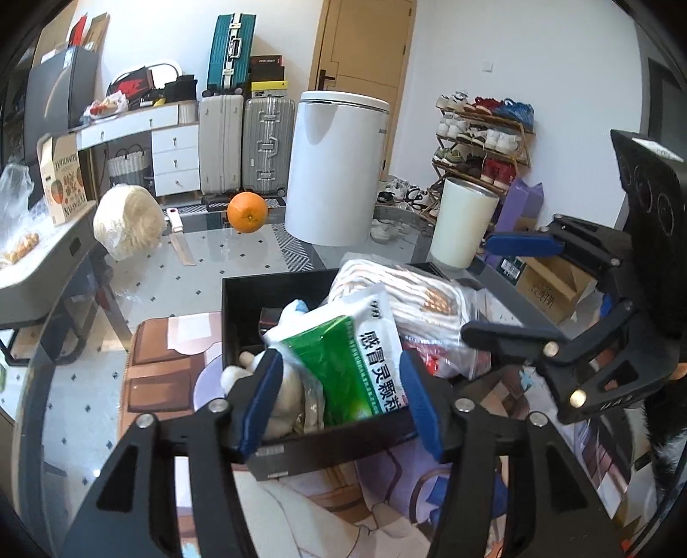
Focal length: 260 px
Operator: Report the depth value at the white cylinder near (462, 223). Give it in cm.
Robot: 33.0
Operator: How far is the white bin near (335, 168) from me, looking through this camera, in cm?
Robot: 32.8
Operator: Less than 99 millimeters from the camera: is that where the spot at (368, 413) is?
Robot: No.
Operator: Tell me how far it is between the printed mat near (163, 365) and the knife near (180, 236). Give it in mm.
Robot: 249
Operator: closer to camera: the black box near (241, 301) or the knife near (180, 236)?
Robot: black box
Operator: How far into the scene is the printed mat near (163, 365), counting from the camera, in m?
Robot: 0.178
